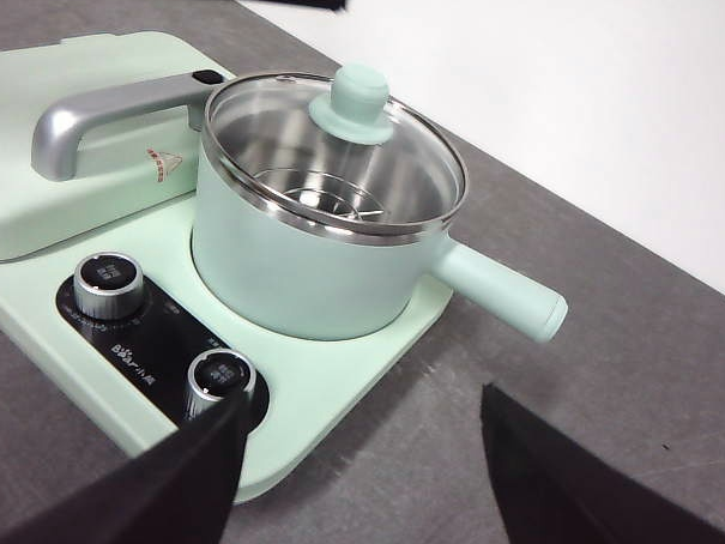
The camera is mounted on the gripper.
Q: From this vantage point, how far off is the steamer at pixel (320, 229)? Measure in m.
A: 0.267
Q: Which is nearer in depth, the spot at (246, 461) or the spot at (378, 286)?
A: spot at (246, 461)
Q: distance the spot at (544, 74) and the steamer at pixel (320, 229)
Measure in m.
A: 0.501
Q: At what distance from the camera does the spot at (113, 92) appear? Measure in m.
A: 0.314
